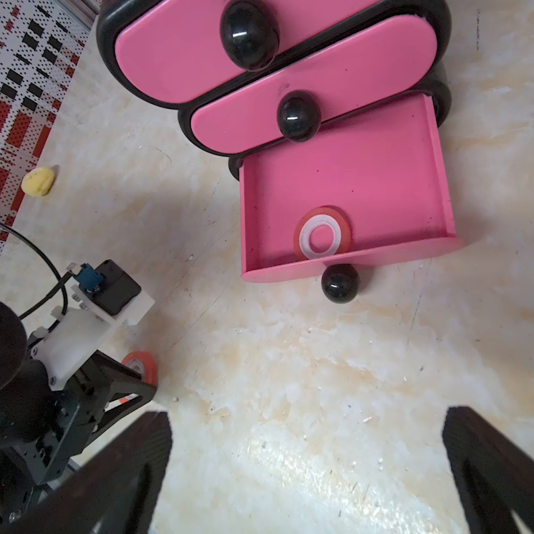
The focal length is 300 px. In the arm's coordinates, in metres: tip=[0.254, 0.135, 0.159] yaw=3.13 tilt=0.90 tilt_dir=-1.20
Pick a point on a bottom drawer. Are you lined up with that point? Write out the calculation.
Bottom drawer: at (370, 169)
Spot straight below the gripper: (388, 403)
Offset right in the picture ≈ 0.002 m
Offset up in the picture ≈ 0.183 m
Picture right, in the arm's axes = (cos(yaw), sin(yaw)) = (cos(3.13), sin(3.13)) = (-1.000, 0.012)
Picture up, in the arm's axes = (-sin(yaw), cos(yaw)) = (-0.012, -1.000)
Move = offset right × picture right + offset up × picture up = 0.002 × (-1.000, 0.012) + 0.183 × (-0.012, -1.000) = (-0.004, -0.183) m
Goal = tip + move = (0.254, 0.135) + (-0.004, -0.183) = (0.250, -0.048) m
Length of the move = √((-0.004)² + (-0.183)²) = 0.183 m
Lined up (within 0.02 m)? 0.183 ≥ 0.02, so no
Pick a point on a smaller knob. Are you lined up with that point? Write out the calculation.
Smaller knob: at (298, 112)
Spot straight below the gripper: (388, 403)
Offset right in the picture ≈ -0.025 m
Offset up in the picture ≈ 0.169 m
Picture right, in the arm's axes = (cos(yaw), sin(yaw)) = (cos(3.13), sin(3.13)) = (-1.000, 0.012)
Picture up, in the arm's axes = (-sin(yaw), cos(yaw)) = (-0.012, -1.000)
Move = offset right × picture right + offset up × picture up = -0.025 × (-1.000, 0.012) + 0.169 × (-0.012, -1.000) = (0.023, -0.169) m
Goal = tip + move = (0.254, 0.135) + (0.023, -0.169) = (0.277, -0.034) m
Length of the move = √(0.023² + (-0.169)²) = 0.171 m
Lined up (within 0.02 m)? 0.171 ≥ 0.02, so no
